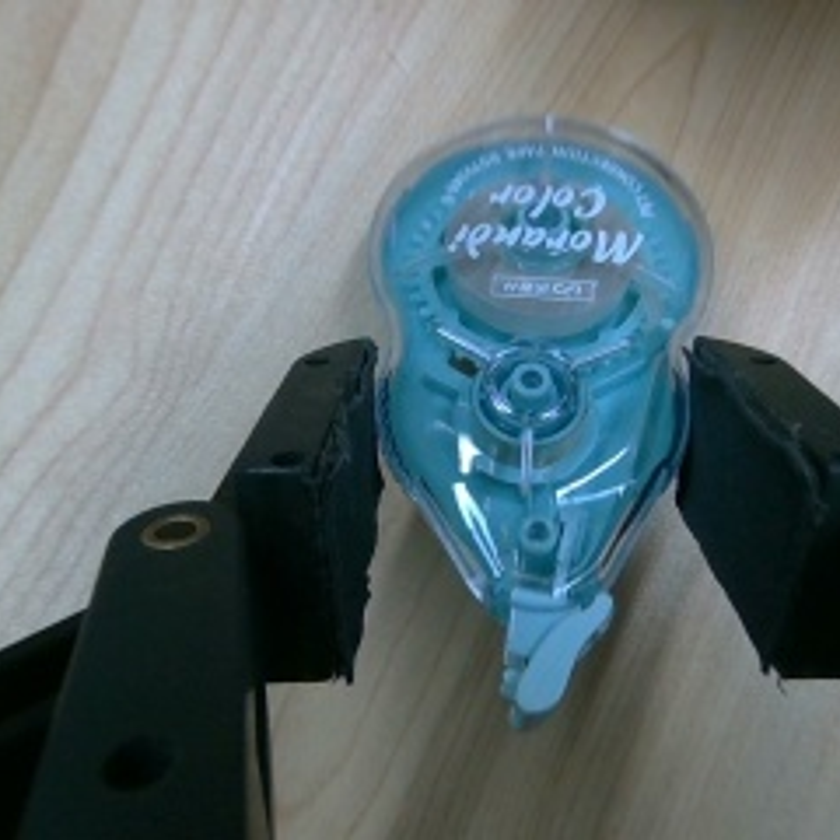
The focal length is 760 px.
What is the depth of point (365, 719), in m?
0.115
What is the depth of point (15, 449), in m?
0.123
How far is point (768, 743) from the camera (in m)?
0.116
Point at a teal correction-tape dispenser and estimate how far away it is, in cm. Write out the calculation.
Pixel: (537, 236)
Opposite edges: (379, 421), (684, 421)
Apparent span = 684 - 379 = 305 px
True span ≈ 3.9 cm
Distance from the camera = focal length * true span / apparent span = 760 * 3.9 / 305 = 9.7 cm
